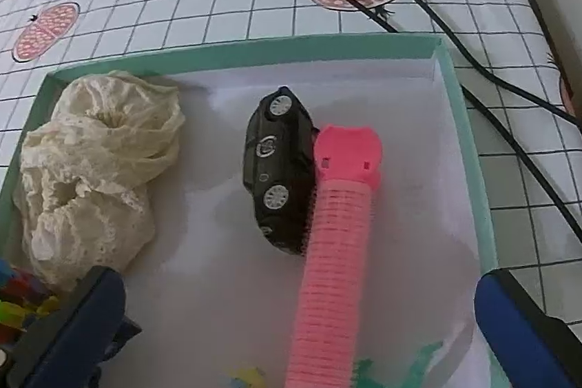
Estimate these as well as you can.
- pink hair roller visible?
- yes
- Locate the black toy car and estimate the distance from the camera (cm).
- column 275, row 170, 16.1 centimeters
